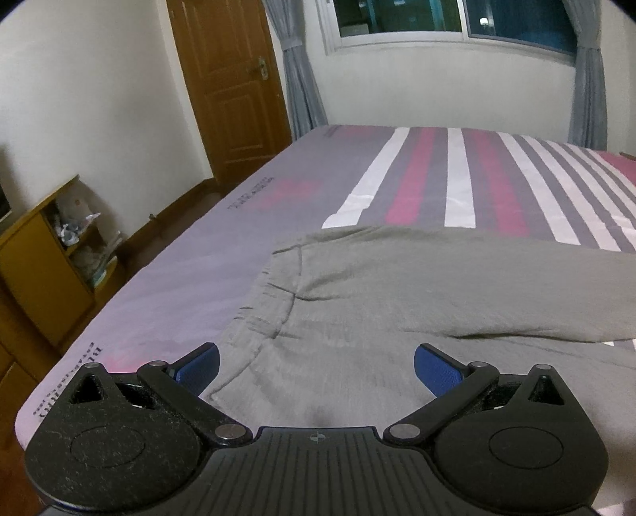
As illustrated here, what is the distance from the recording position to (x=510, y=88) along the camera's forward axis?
4.040 ft

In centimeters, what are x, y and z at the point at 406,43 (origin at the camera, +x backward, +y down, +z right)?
(-131.9, -140.4, 54.0)

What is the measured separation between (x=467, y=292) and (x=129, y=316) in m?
0.491

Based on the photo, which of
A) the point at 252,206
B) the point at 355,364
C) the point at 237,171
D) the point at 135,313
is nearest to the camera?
the point at 355,364

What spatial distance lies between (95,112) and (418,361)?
2.158 metres

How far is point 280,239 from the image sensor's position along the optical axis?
50.1cm

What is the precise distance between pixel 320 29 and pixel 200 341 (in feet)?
6.450

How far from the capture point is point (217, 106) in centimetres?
195.6

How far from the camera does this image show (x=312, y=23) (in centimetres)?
138.2

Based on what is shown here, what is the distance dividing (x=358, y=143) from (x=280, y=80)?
1256 millimetres

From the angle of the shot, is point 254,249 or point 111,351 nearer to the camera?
point 111,351

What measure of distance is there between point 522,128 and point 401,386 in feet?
6.284

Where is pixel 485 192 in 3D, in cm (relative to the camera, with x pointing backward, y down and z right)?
(-52.5, -17.3, 34.8)

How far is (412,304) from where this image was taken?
0.342m

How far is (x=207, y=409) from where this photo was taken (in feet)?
0.229

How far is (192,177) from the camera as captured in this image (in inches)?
90.65

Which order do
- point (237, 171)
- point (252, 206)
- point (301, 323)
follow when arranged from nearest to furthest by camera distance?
1. point (301, 323)
2. point (252, 206)
3. point (237, 171)

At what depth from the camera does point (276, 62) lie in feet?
5.275

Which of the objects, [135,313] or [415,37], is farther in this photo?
[415,37]

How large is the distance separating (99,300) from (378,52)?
85.50 inches

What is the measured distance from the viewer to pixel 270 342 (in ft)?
1.046

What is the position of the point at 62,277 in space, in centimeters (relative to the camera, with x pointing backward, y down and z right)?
(-102.7, 0.8, -121.8)

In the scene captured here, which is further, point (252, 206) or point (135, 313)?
point (252, 206)
